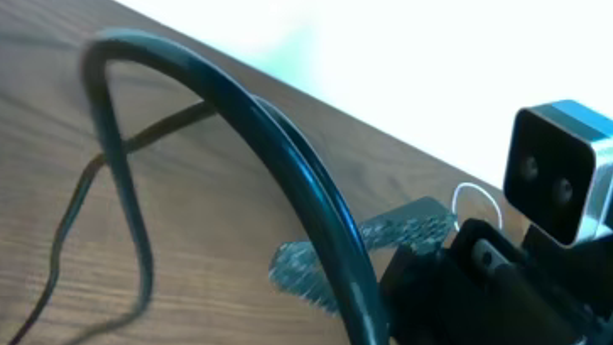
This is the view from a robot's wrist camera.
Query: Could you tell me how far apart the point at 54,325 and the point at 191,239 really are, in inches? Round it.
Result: 5in
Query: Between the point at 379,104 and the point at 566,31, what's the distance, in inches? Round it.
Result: 9in
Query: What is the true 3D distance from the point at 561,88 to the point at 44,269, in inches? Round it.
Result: 24in
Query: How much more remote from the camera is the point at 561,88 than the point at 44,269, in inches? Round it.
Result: 11in
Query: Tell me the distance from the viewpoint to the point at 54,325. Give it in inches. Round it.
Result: 16in
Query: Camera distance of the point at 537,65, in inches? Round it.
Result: 25in
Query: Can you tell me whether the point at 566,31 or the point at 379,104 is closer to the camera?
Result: the point at 566,31
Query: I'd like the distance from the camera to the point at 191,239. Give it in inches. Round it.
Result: 20in
